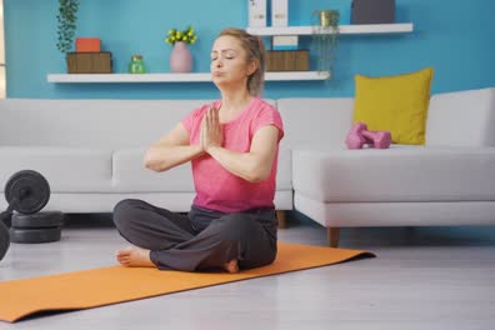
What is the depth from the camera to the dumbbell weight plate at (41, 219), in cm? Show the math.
Opposite edges: (11, 219), (64, 219)
Real span across the view ≈ 24.7 cm
Span in the image = 64 − 11 = 53 px
Focal length ≈ 750 px
Distance = focal length × real span ÷ span in the image = 750 × 24.7 ÷ 53 = 349.5 cm
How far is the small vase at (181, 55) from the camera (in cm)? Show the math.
Opposite edges: (181, 41), (181, 72)
Real span across the view ≈ 23.4 cm
Span in the image = 72 − 41 = 31 px
Distance = focal length × real span ÷ span in the image = 750 × 23.4 ÷ 31 = 566.1 cm
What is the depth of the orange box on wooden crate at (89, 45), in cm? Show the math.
Opposite edges: (75, 44), (101, 44)
Real span across the view ≈ 19.3 cm
Span in the image = 101 − 75 = 26 px
Distance = focal length × real span ÷ span in the image = 750 × 19.3 ÷ 26 = 556.7 cm
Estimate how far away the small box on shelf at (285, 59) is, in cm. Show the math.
Opposite edges: (266, 61), (310, 60)
Real span across the view ≈ 32.0 cm
Span in the image = √((310 − 266)² + (61 − 60)²) = 44 px
Distance = focal length × real span ÷ span in the image = 750 × 32.0 ÷ 44 = 545.5 cm
